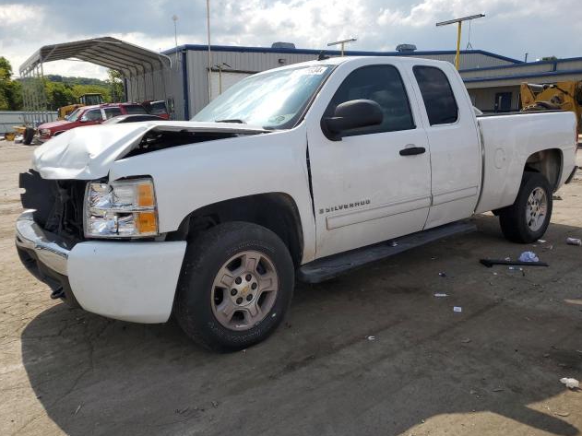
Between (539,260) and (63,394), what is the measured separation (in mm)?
4627

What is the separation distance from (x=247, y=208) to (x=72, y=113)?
21.9 meters

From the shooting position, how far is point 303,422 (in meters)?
2.62

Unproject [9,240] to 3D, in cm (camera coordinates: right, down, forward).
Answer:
(-358, 28, 639)

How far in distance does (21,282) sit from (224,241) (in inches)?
108

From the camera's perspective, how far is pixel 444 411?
2.68 meters

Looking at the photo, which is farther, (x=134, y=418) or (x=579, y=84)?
(x=579, y=84)

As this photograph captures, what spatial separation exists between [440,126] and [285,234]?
185 centimetres

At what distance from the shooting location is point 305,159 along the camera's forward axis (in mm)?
3511

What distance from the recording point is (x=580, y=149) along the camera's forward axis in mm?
18971

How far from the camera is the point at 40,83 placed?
27803 mm

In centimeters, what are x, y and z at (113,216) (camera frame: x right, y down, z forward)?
(-102, -1, 288)

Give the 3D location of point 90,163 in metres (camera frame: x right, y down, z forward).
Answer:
(-1.16, -0.31, 2.90)

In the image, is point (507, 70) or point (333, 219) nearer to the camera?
point (333, 219)

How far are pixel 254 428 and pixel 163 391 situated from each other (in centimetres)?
66

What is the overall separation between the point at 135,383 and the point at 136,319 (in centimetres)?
40

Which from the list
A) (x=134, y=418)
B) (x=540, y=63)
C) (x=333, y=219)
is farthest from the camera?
(x=540, y=63)

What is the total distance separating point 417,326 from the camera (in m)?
3.73

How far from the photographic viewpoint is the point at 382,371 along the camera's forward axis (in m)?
3.09

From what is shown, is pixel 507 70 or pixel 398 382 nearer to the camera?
pixel 398 382

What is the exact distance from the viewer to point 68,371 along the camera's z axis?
3.15 meters

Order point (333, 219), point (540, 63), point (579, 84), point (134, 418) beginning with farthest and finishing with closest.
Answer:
point (540, 63) → point (579, 84) → point (333, 219) → point (134, 418)

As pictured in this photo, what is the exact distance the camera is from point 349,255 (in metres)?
4.05
